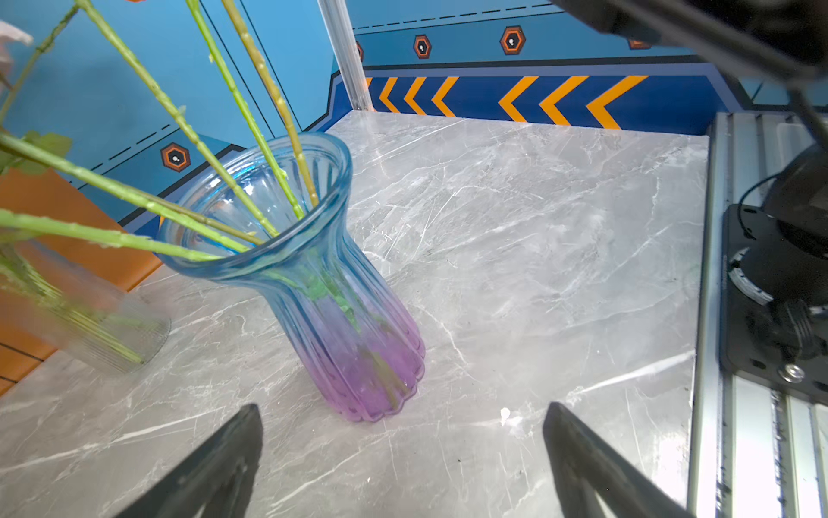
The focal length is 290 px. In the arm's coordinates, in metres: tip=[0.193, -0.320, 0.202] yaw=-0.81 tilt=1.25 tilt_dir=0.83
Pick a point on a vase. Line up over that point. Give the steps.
Vase: at (73, 310)
Going straight down, the gripper lands at: (449, 502)
Offset right in the image ≈ -0.397 m
Offset up in the image ≈ 0.160 m
Image right, in the arm's axes = (cos(yaw), sin(yaw)) = (cos(-0.81), sin(-0.81)) = (0.689, -0.724)
Image up, in the arm's axes = (-sin(yaw), cos(yaw)) = (0.724, 0.689)
Move = offset right × image right + offset up × image up = -0.397 × (0.689, -0.724) + 0.160 × (0.724, 0.689) = (-0.158, 0.398) m
Goal = tip + move = (0.193, -0.320) + (-0.158, 0.398) = (0.035, 0.078) m
Length of the move = √((-0.158)² + 0.398²) = 0.428 m
Lined up already (within 0.02 m)? 0.428 ≥ 0.02, so no
